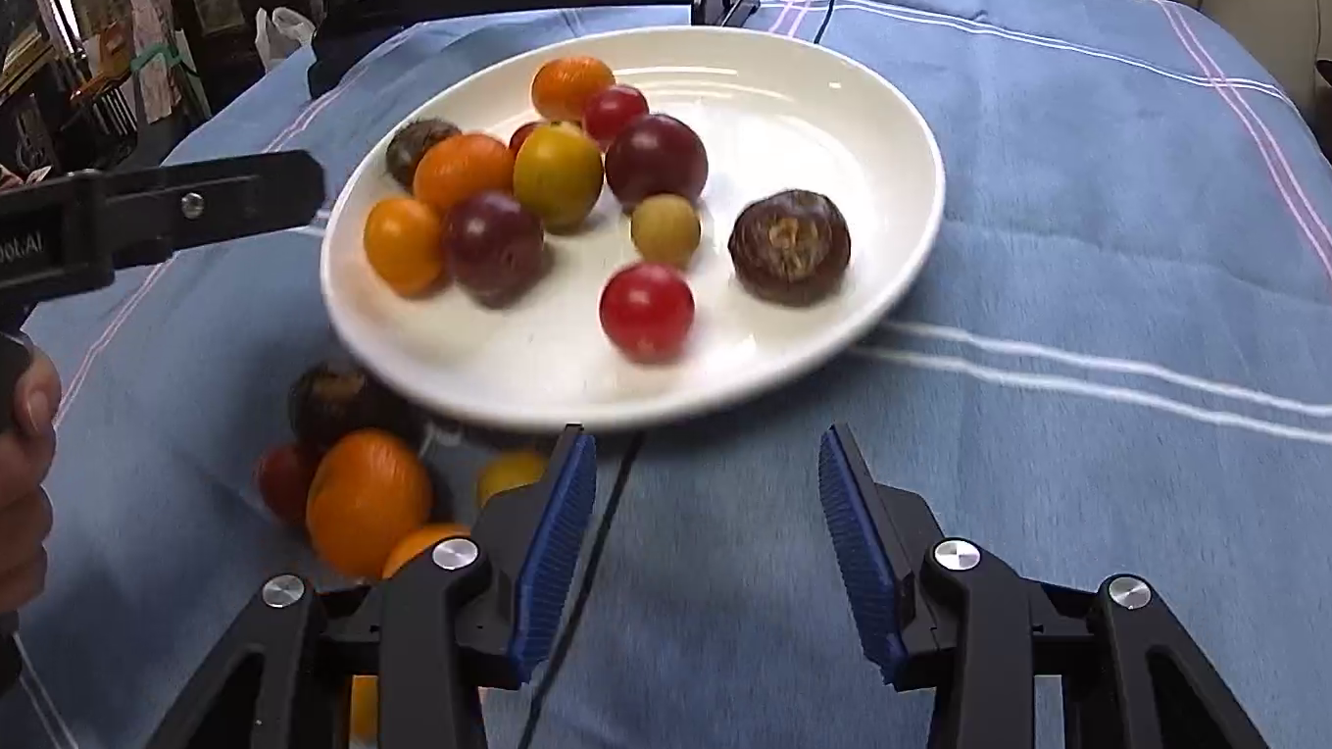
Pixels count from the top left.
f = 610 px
In normalised coordinates running from -1 at the left edge to +1 at the right edge, is the dark fruit at 339,398's horizontal coordinate negative or positive? -> negative
Using top-left origin pixel coordinates, which of the brown wrinkled fruit at 790,247 or the dark fruit at 339,398 has the minimum vertical coordinate? -> the brown wrinkled fruit
Would a rightward swipe starting at the dark fruit at 339,398, as seen by the camera, head toward the brown wrinkled fruit at 790,247? -> yes
